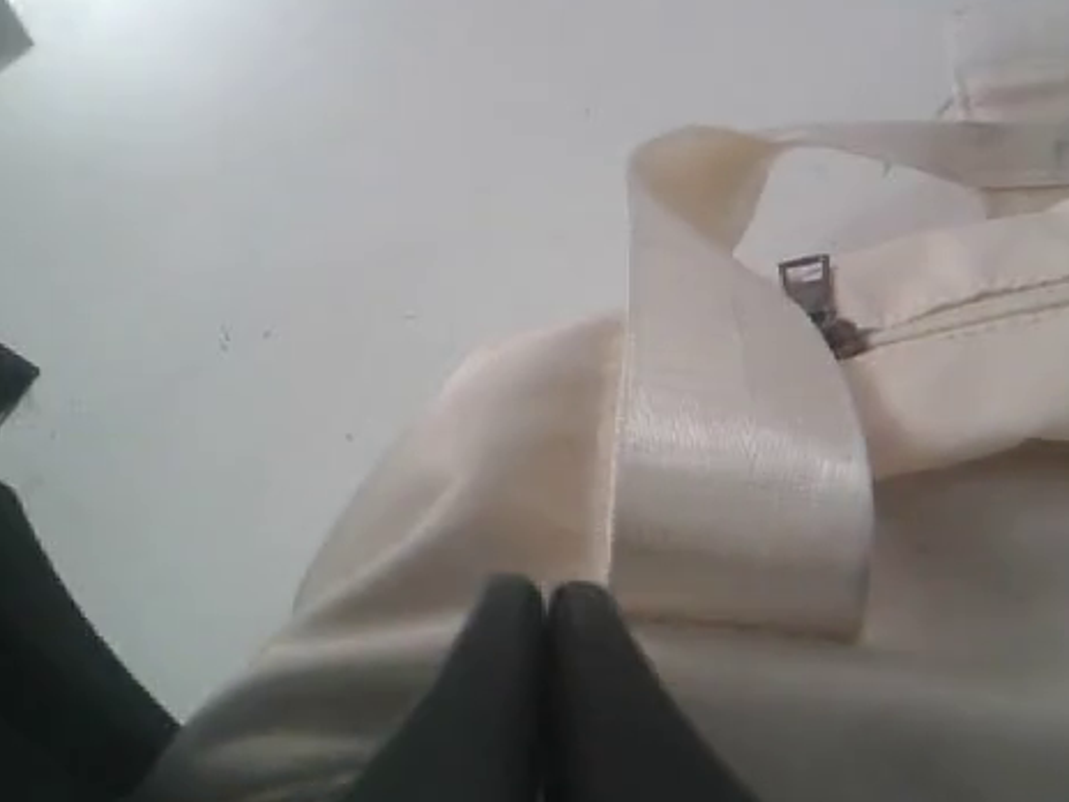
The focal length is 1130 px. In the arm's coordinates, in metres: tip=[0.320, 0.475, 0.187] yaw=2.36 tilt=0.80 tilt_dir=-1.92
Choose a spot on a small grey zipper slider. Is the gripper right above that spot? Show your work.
Small grey zipper slider: pixel (807, 277)
Going straight down, the gripper lands at: (812, 738)
Error right in the image ≈ 0.015 m
Error up in the image ≈ 0.091 m
Image right, in the arm's axes = (cos(yaw), sin(yaw)) = (cos(2.36), sin(2.36)) = (-0.710, 0.704)
Image up, in the arm's axes = (-sin(yaw), cos(yaw)) = (-0.704, -0.710)
Move = error right * image right + error up * image up = 0.015 * (-0.710, 0.704) + 0.091 * (-0.704, -0.710) = (-0.075, -0.054) m
Target = tip + move = (0.320, 0.475) + (-0.075, -0.054) = (0.245, 0.421) m
Length of the move = sqrt((-0.075)^2 + (-0.054)^2) = 0.092 m
Lined up (within 0.02 m)? 0.092 >= 0.02, so no
